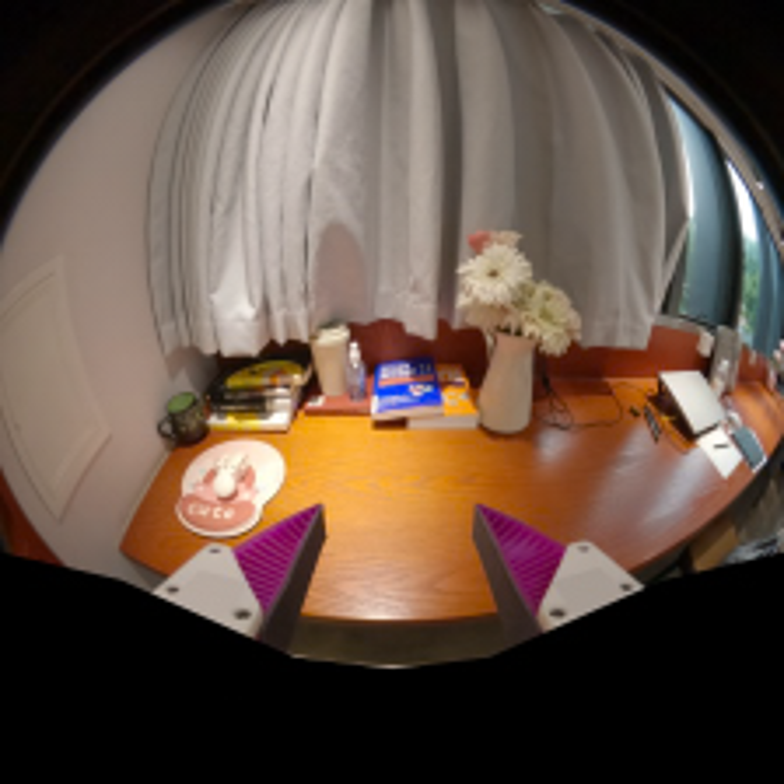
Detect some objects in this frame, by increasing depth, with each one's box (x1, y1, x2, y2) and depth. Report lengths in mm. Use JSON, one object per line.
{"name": "white flower", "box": [458, 245, 532, 308], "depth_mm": 435}
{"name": "white flower", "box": [500, 280, 581, 354], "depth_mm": 451}
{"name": "white flower", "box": [458, 298, 508, 332], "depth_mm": 494}
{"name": "dark green mug", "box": [158, 392, 210, 444], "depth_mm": 555}
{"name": "white vase", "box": [480, 332, 536, 434], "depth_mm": 581}
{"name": "white cup", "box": [312, 326, 350, 396], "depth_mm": 628}
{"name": "orange book", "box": [410, 364, 480, 430], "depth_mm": 642}
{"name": "clear plastic bottle", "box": [346, 343, 368, 399], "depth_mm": 649}
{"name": "blue book", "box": [371, 357, 444, 420], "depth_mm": 674}
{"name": "black cable", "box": [536, 364, 623, 430], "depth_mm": 694}

